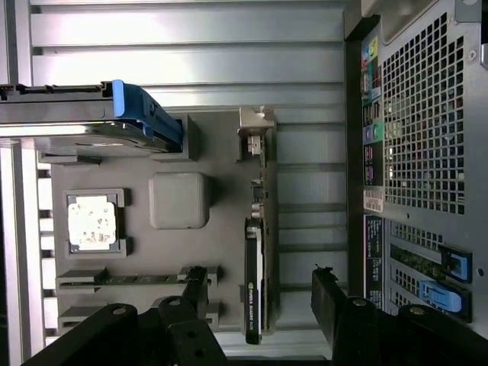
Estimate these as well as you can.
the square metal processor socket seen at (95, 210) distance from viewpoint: 28 cm.
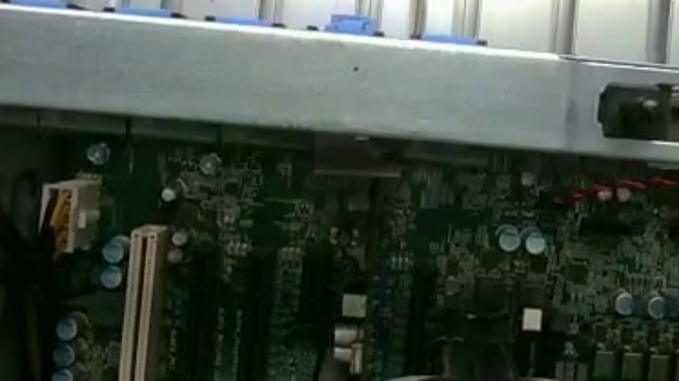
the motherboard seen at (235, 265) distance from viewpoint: 27 cm.
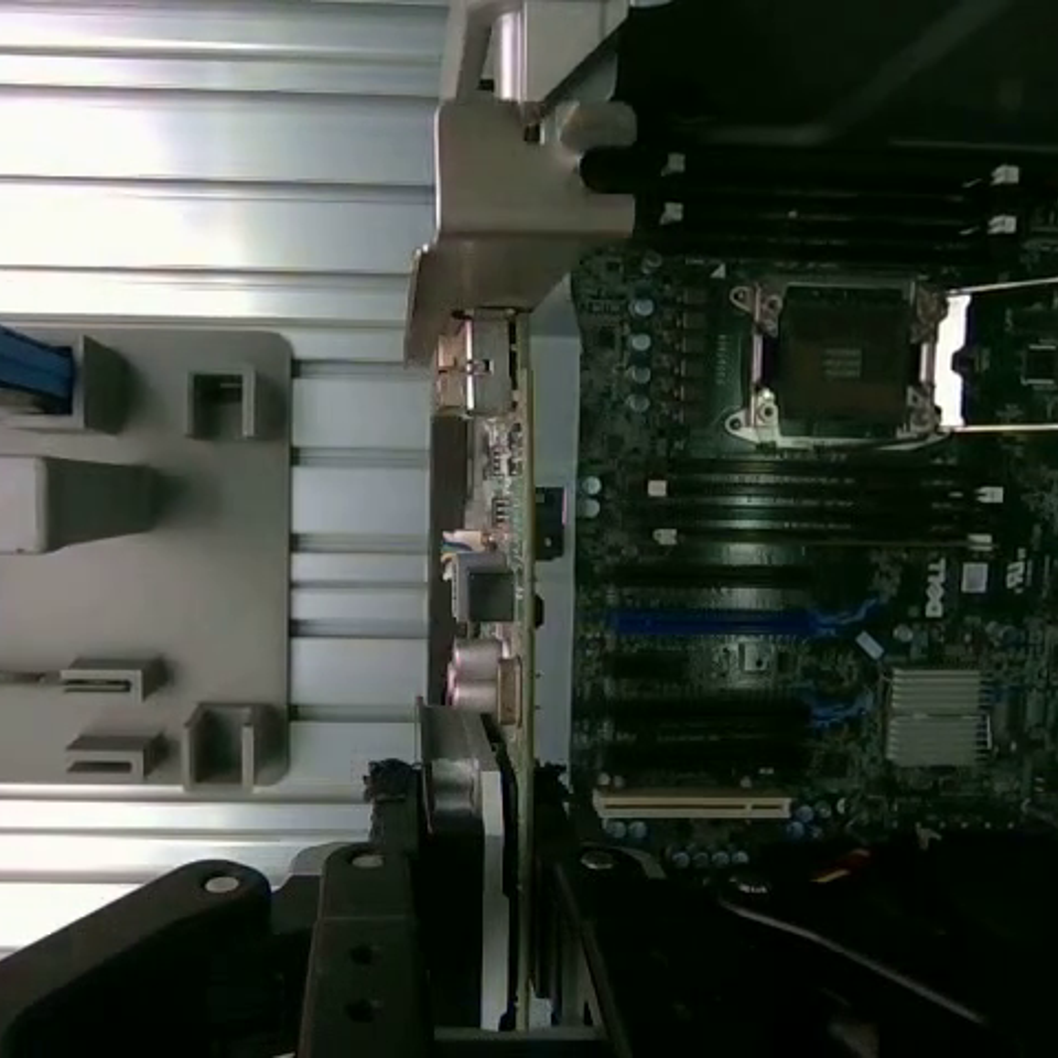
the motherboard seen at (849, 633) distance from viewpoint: 39 cm.
